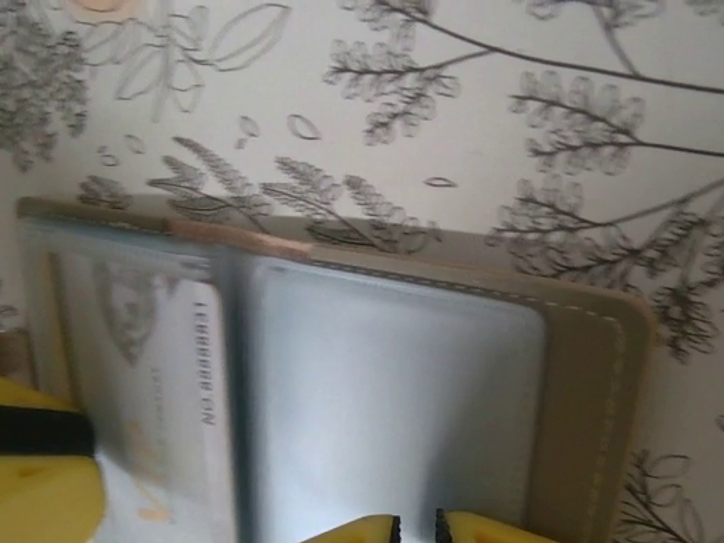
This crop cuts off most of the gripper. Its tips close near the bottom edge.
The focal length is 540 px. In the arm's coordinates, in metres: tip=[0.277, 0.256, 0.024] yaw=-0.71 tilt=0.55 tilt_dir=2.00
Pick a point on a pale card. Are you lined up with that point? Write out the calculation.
Pale card: at (144, 402)
Spot straight below the gripper: (443, 512)
Error right in the image ≈ -0.085 m
Error up in the image ≈ 0.008 m
Image right, in the arm's axes = (cos(yaw), sin(yaw)) = (cos(-0.71), sin(-0.71)) = (0.758, -0.652)
Image up, in the arm's axes = (-sin(yaw), cos(yaw)) = (0.652, 0.758)
Move = error right * image right + error up * image up = -0.085 * (0.758, -0.652) + 0.008 * (0.652, 0.758) = (-0.059, 0.061) m
New position = tip + move = (0.277, 0.256) + (-0.059, 0.061) = (0.218, 0.317) m
Length of the move = sqrt((-0.059)^2 + 0.061^2) = 0.085 m
Lined up (within 0.02 m)? 0.085 >= 0.02, so no
